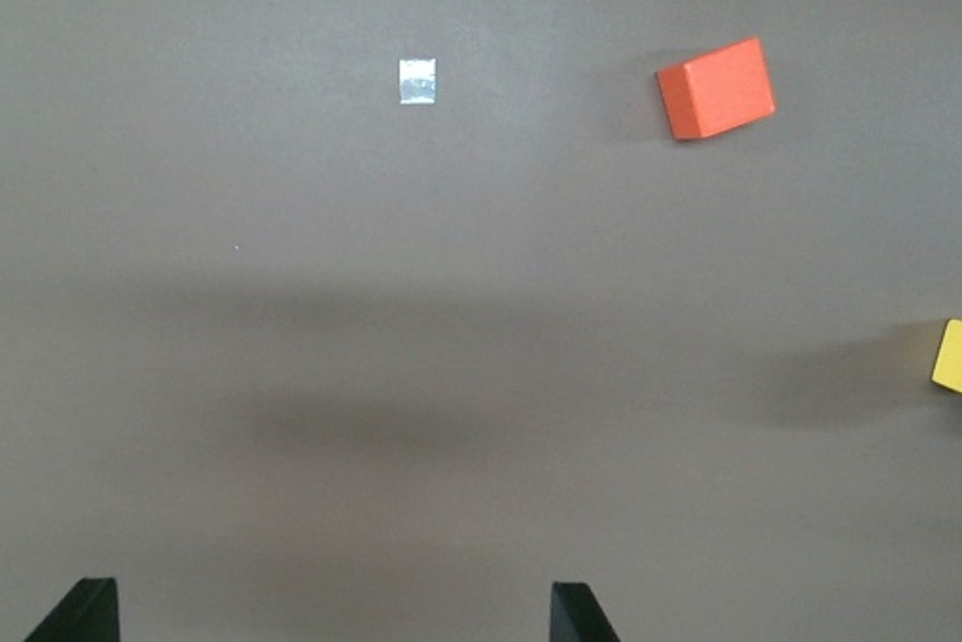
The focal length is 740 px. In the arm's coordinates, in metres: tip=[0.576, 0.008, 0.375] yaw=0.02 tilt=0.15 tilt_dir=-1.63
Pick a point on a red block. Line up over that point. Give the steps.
Red block: pixel (714, 93)
Where the gripper would land: (373, 281)
Gap right in the picture ≈ 0.219 m
Gap up in the picture ≈ 0.125 m
Picture right, in the arm's axes = (cos(yaw), sin(yaw)) = (cos(0.02), sin(0.02)) = (1.000, 0.020)
Picture up, in the arm's axes = (-sin(yaw), cos(yaw)) = (-0.020, 1.000)
Move = gap right · picture right + gap up · picture up = 0.219 · (1.000, 0.020) + 0.125 · (-0.020, 1.000) = (0.216, 0.129) m
New position = tip + move = (0.576, 0.008) + (0.216, 0.129) = (0.792, 0.137) m
Length of the move = √(0.216² + 0.129²) = 0.252 m
Lined up before the move (within 0.02 m)? 0.252 ≥ 0.02, so no
